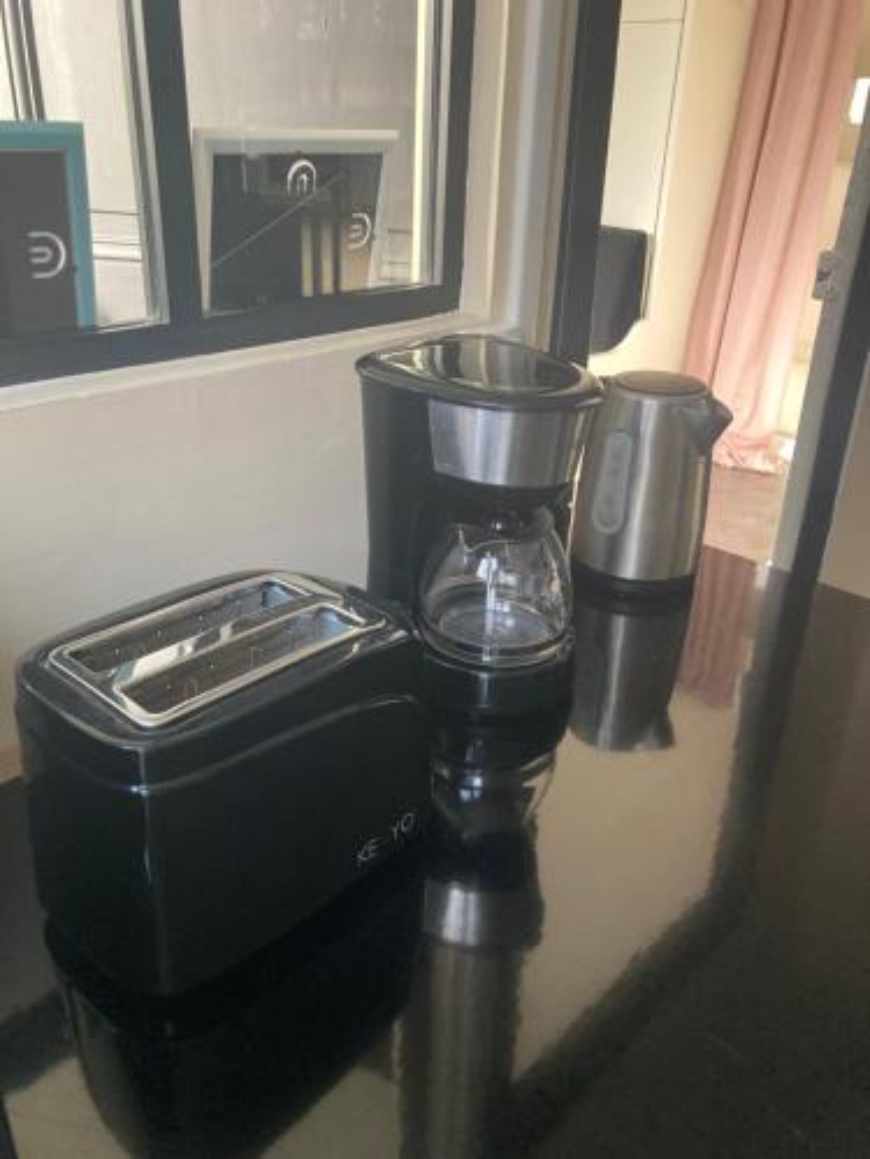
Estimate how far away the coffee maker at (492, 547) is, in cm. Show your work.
Opposite edges: (480, 333), (480, 713)
True span: about 31.9 cm
Apparent span = 713 - 333 = 380 px
Focal length: about 980 px
Depth = focal length * true span / apparent span = 980 * 31.9 / 380 = 82.3 cm
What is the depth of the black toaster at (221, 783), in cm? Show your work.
Opposite edges: (211, 579), (211, 983)
True span: about 23.0 cm
Apparent span = 983 - 579 = 404 px
Depth = focal length * true span / apparent span = 980 * 23.0 / 404 = 55.8 cm
